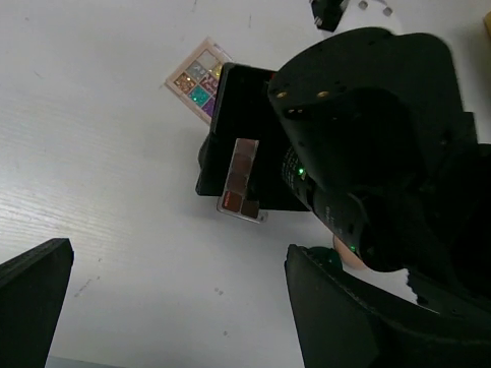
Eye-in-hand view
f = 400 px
- Give the horizontal offset in the image from the fingertips to the small square multicolour palette at pixel (193, 81).
- 0.005 meters right.
- What is the remaining forward travel for the fingers to reach the small square multicolour palette at pixel (193, 81)?
- 0.279 meters.
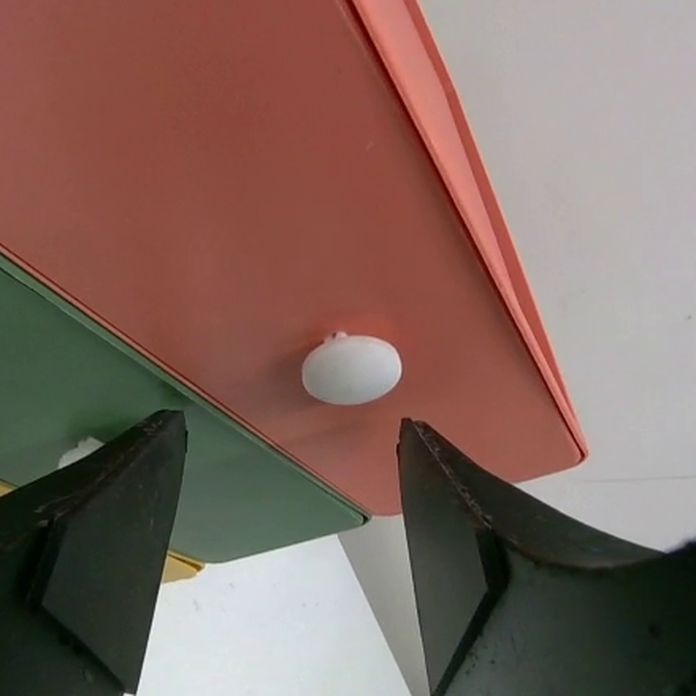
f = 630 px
- Give the horizontal offset in the image from the fingertips to the white knob at pixel (352, 370).
- 0.015 meters right.
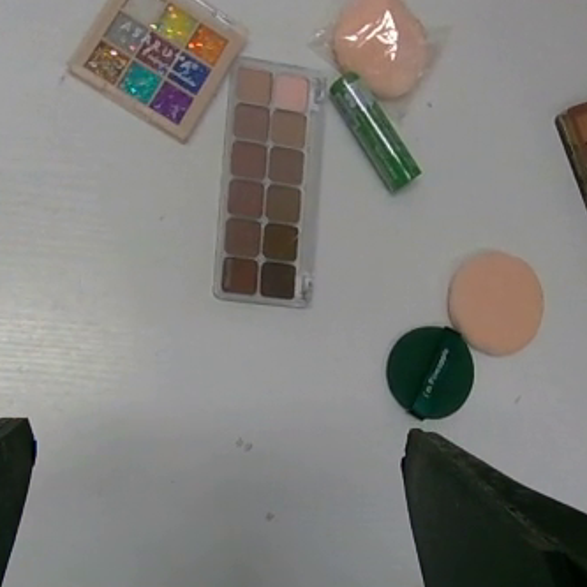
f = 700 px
- Give the horizontal offset in the image from the fingertips to the small multicolour palette at pixel (161, 48).
- 0.039 meters left.
